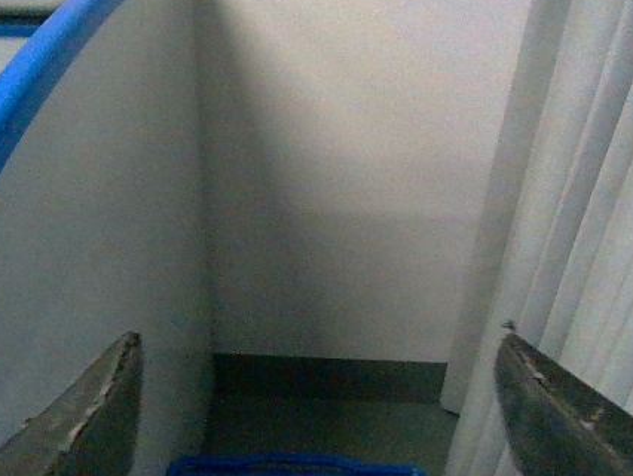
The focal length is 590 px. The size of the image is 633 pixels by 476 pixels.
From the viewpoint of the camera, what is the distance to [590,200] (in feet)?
1.84

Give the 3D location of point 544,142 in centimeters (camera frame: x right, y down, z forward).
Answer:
(23.9, -10.1, 64.0)

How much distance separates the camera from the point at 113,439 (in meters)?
0.08

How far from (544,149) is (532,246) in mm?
105

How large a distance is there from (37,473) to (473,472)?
0.83 meters

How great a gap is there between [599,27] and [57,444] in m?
0.57

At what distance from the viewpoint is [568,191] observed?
58.6 centimetres

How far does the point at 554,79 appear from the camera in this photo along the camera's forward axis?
617mm

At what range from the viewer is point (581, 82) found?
55.4 centimetres

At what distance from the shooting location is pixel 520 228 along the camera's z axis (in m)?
0.69

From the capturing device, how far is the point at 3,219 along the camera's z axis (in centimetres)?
29.8

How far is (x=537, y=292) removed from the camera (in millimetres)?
656

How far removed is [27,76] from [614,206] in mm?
471

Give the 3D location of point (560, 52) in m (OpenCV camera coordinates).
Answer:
(0.244, -0.186, 0.608)

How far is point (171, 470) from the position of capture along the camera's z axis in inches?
28.54

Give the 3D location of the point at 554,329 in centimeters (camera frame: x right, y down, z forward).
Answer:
(24.5, 9.4, 63.5)
